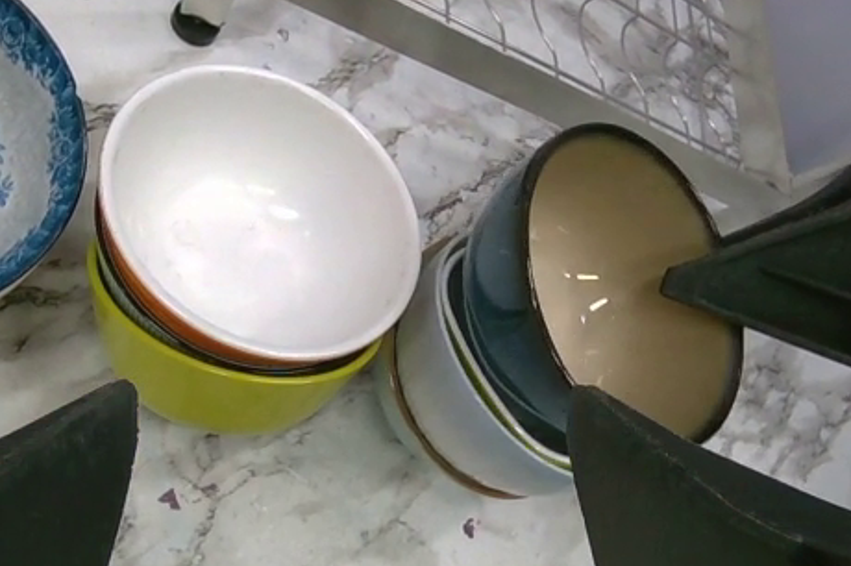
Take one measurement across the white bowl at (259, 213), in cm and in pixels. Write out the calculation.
Actual size ≈ 11.5 cm
Opposite edges: (116, 116), (404, 308)
Size in the image = sqrt((404 - 116)^2 + (308 - 116)^2) = 346 px
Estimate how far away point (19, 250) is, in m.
0.225
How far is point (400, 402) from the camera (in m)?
0.297
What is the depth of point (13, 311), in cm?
28.5
